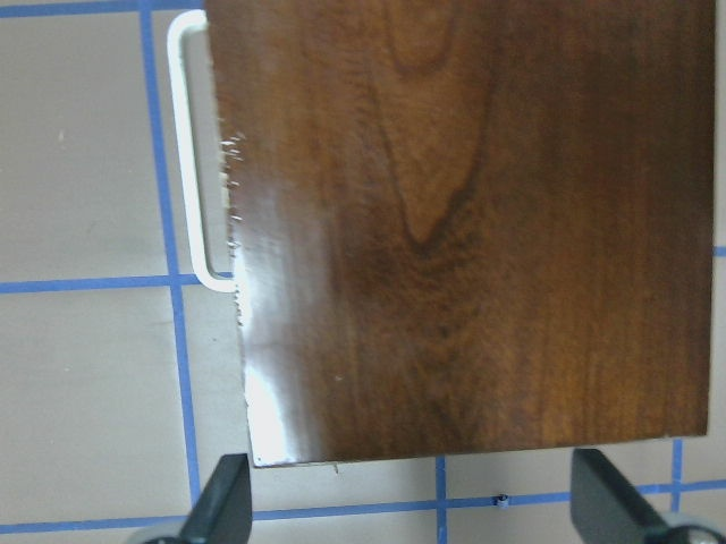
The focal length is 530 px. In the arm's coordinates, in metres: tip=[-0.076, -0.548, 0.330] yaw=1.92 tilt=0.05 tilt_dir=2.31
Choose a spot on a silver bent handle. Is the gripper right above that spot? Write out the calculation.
Silver bent handle: at (193, 22)
Going straight down, the gripper lands at: (381, 358)
Gap right in the image ≈ -0.104 m
Gap up in the image ≈ 0.193 m
Image right, in the arm's axes = (cos(yaw), sin(yaw)) = (cos(1.92), sin(1.92)) = (-0.342, 0.940)
Image up, in the arm's axes = (-sin(yaw), cos(yaw)) = (-0.940, -0.342)
Move = gap right × image right + gap up × image up = -0.104 × (-0.342, 0.940) + 0.193 × (-0.940, -0.342) = (-0.146, -0.164) m
Target = tip + move = (-0.076, -0.548) + (-0.146, -0.164) = (-0.222, -0.712) m
Distance to move = √((-0.146)² + (-0.164)²) = 0.220 m
Lined up (within 0.02 m)? 0.220 ≥ 0.02, so no
